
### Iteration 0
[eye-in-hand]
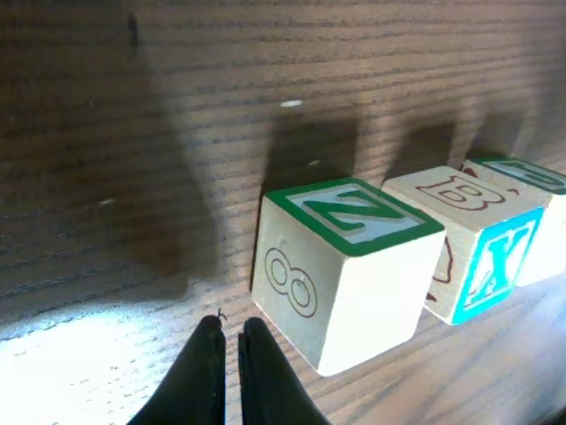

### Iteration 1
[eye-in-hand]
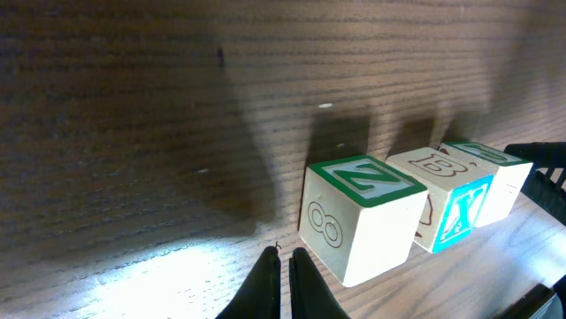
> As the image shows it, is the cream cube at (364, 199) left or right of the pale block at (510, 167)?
left
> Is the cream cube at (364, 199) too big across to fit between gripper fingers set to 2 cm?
Yep
